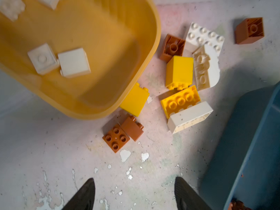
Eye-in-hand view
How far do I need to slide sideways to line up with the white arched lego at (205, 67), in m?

Right by 0.119 meters.

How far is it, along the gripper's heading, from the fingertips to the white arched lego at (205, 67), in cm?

14.2 centimeters.

